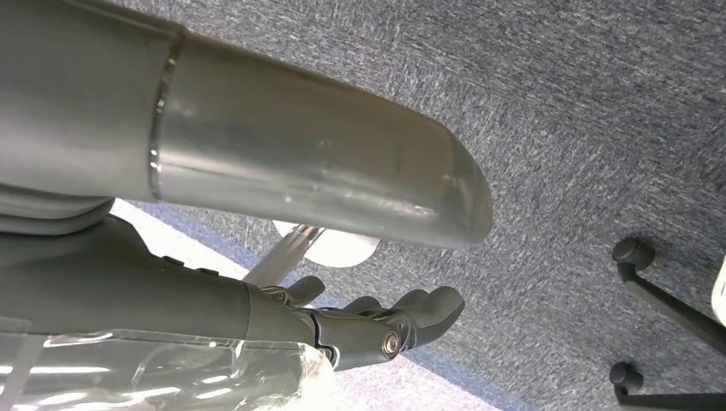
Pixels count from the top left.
Estimate depth: the spot at x=609, y=286.
71.4 centimetres.

depth of the spot at x=191, y=253
120.2 centimetres.

Depth to the spot at x=489, y=62, please.
59.0 centimetres.

Measure the straight-line distance from the spot at x=563, y=165 to the spot at x=683, y=186.
17.5 centimetres.

